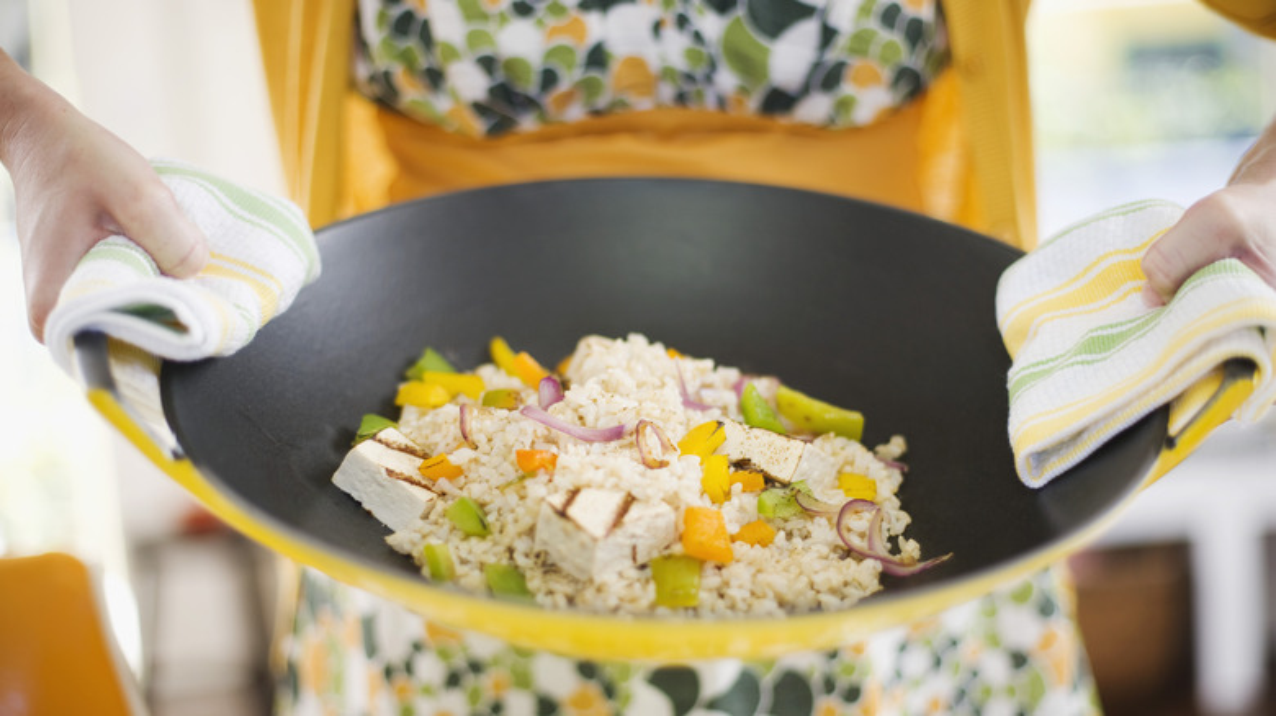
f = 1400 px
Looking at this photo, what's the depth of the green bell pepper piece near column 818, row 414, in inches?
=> approx. 19.3 inches
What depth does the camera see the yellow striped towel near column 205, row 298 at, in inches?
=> approx. 16.0 inches
